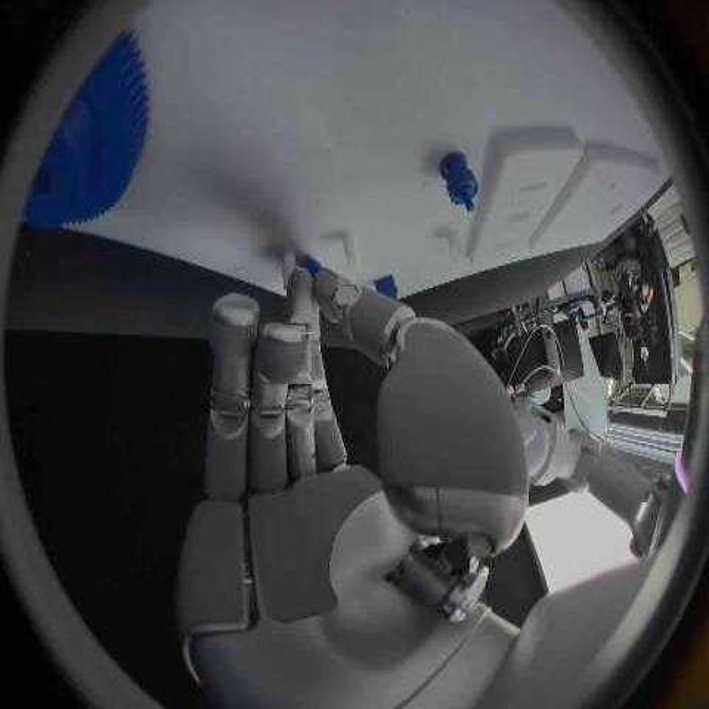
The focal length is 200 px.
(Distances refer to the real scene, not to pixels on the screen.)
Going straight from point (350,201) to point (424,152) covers 0.042 m.
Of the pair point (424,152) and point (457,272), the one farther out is point (457,272).
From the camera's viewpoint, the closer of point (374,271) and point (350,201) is point (350,201).
